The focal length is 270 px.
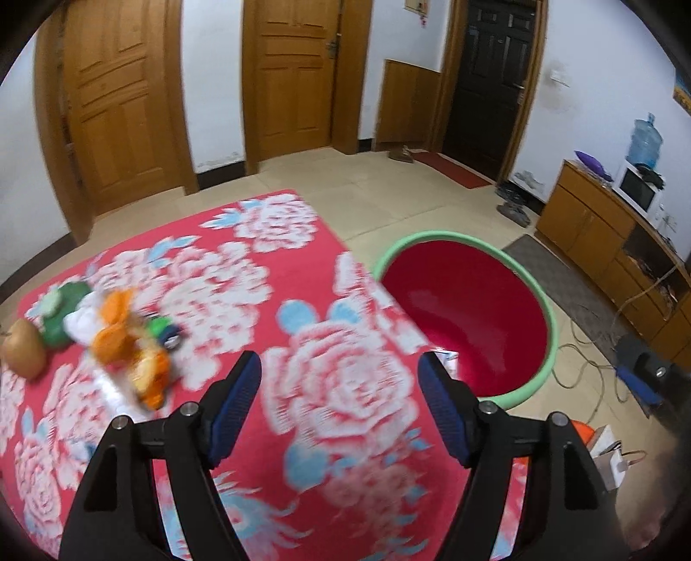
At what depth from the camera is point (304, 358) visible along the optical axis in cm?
20.3

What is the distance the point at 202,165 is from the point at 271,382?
1734 millimetres

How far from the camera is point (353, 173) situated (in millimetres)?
1796

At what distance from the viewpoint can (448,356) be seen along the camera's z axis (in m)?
0.47

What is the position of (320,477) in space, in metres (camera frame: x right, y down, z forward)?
(-0.015, 0.125, 0.140)

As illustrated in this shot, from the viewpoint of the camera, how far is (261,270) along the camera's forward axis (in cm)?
26.7

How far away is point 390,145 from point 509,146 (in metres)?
1.12

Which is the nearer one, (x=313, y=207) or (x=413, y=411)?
(x=413, y=411)

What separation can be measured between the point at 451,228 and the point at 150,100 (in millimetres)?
2042

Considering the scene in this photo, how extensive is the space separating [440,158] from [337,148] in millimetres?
1037

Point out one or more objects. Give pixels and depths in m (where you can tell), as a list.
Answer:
- wooden cabinet (605,232)
- red floral tablecloth (303,281): 0.261 m
- brown fruit (24,349)

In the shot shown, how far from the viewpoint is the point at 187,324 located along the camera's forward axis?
0.21 m

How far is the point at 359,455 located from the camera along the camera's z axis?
0.501ft

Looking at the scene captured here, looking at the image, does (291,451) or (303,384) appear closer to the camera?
(291,451)

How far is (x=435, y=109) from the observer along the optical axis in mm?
2125

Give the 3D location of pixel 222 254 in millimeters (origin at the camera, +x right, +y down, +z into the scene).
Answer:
(-137, -36, 281)

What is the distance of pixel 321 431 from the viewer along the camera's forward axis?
0.16 metres

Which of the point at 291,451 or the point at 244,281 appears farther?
the point at 244,281
